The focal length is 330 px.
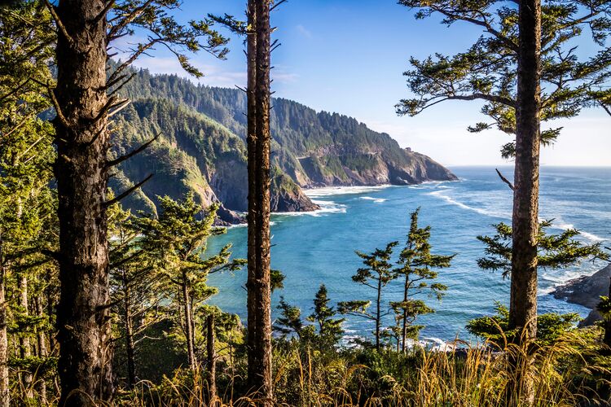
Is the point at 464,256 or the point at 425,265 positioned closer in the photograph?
the point at 425,265

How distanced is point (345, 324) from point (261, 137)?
30.2m

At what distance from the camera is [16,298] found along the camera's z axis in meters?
8.93

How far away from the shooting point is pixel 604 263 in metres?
43.5

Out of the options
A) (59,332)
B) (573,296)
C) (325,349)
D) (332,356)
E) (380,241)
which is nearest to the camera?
(59,332)

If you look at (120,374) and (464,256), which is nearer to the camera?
(120,374)

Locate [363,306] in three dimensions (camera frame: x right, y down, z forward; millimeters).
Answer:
(3412, 6037, 19125)

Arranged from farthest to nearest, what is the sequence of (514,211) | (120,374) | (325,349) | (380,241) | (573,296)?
(380,241)
(573,296)
(120,374)
(325,349)
(514,211)

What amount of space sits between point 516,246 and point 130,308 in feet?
59.2

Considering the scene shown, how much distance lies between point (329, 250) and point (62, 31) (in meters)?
54.3

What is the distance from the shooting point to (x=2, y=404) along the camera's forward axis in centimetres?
409

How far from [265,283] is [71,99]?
429 centimetres

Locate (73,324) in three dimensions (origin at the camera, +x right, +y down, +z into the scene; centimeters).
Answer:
(-164, 86, 231)

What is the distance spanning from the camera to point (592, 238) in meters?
48.5

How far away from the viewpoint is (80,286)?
2.32 metres

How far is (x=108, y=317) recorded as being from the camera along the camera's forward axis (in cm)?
241

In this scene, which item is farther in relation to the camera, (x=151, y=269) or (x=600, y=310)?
(x=151, y=269)

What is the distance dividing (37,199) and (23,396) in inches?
446

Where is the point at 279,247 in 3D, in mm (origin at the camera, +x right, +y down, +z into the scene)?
(-4657, 8058, 59250)

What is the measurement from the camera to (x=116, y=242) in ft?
68.2

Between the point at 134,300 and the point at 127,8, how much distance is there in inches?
658

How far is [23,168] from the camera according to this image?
8164mm

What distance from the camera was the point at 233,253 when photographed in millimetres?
55531
